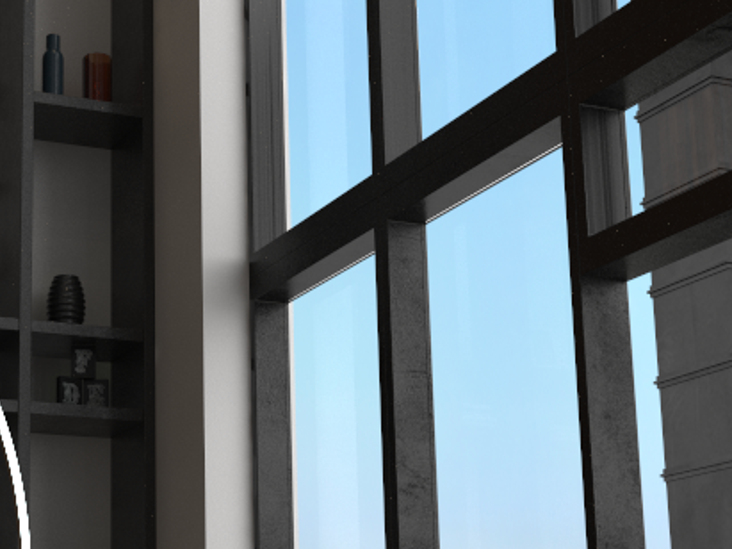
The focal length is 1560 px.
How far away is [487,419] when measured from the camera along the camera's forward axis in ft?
13.0

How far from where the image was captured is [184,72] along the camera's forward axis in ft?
17.5

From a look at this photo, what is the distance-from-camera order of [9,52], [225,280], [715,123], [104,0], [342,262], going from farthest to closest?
[104,0], [9,52], [225,280], [342,262], [715,123]

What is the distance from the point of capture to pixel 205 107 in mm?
5171

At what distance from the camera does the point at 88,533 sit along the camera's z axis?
5361mm

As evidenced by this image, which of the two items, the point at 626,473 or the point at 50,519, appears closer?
the point at 626,473

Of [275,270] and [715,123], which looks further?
[275,270]

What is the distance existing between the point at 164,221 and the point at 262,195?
0.41 m

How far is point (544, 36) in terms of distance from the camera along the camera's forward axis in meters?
3.94

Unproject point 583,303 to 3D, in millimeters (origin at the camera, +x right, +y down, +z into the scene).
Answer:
(467, 68, 3499)

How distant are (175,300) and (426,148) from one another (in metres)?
1.35

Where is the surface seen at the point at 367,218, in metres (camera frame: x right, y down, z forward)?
(0.00, -0.15, 4.41)

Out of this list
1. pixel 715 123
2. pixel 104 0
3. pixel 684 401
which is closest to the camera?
pixel 715 123

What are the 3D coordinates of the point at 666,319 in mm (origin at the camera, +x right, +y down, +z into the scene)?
(1324, 212, 7185)

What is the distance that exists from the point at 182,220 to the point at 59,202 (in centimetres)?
68

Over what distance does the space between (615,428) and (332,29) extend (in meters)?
1.98

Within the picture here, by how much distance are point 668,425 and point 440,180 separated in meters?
3.34

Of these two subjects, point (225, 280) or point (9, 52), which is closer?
point (225, 280)

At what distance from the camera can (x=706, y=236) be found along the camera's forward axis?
3278 millimetres

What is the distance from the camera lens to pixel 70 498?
211 inches

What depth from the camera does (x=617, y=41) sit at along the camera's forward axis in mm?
3500

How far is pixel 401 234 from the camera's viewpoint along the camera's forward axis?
4.32 m

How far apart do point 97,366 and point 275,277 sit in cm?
99
